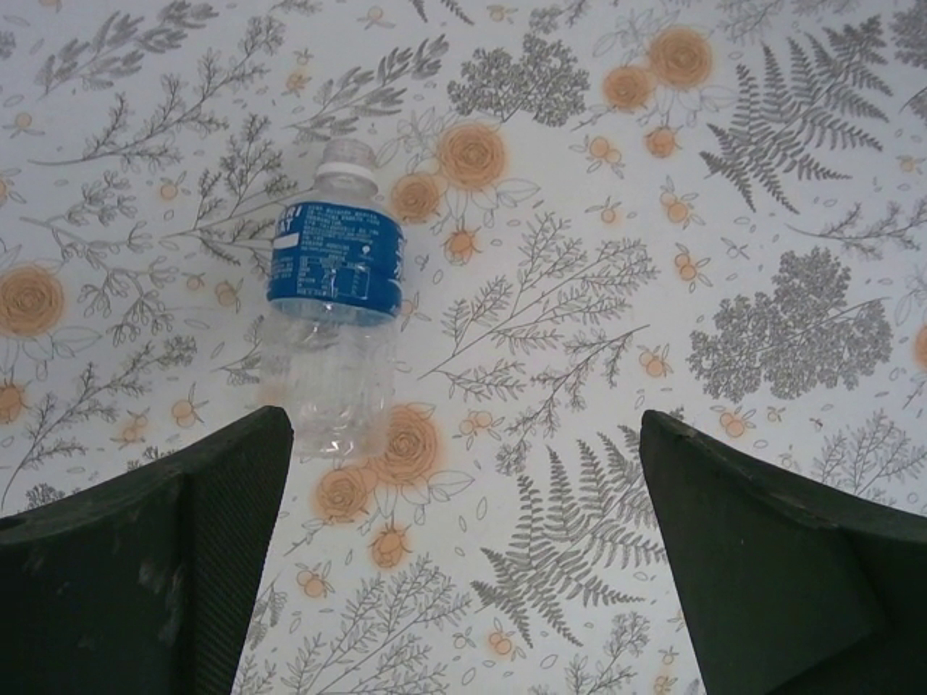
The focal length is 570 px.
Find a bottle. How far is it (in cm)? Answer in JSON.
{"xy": [336, 264], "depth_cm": 26.1}
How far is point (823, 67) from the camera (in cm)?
35.7
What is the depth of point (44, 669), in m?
0.061
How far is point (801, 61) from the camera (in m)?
0.356
